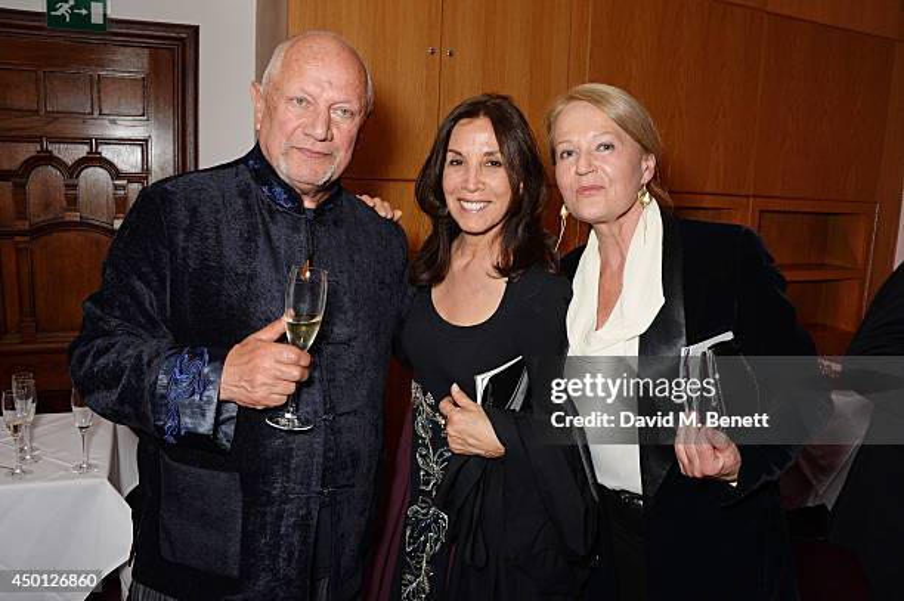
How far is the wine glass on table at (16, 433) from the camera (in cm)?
226.0
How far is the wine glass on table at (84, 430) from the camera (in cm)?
226.2
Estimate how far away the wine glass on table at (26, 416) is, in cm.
227.1
